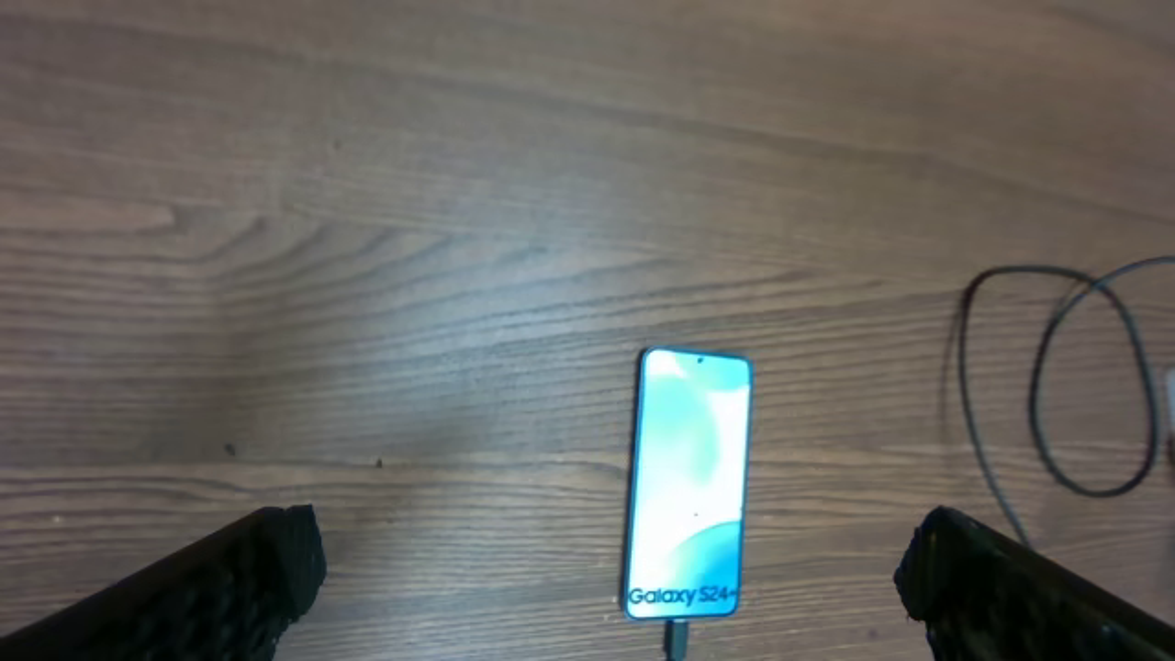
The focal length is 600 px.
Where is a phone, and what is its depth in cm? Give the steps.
Location: (683, 568)
Opposite edges: (680, 617), (699, 353)
Size in pixels = √((699 - 680)² + (617 - 353)²) = 265 px
Real size ≈ 15.5 cm
Depth = focal length × real size / size in pixels = 600 × 15.5 / 265 = 35.1 cm
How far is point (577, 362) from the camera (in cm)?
34.5
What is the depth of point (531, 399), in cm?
33.5
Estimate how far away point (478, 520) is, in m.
0.321
